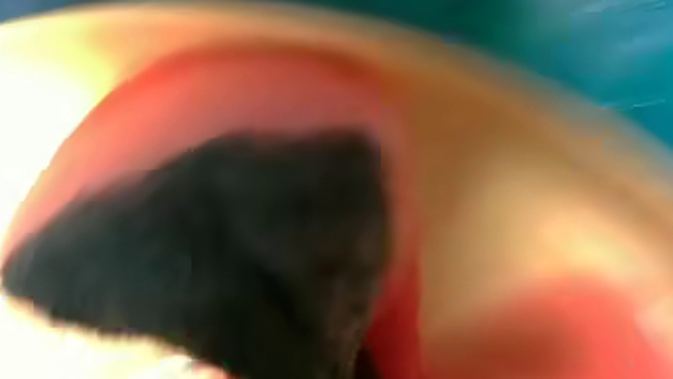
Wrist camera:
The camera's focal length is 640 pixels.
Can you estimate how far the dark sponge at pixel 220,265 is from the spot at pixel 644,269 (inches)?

2.4 inches

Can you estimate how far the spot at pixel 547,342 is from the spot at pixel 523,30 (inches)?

1.9 inches

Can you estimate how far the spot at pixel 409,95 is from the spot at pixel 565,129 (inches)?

0.9 inches

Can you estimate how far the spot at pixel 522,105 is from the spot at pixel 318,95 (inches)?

1.1 inches

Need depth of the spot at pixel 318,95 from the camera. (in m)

0.088 metres

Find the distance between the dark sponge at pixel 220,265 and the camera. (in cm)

8.4 centimetres

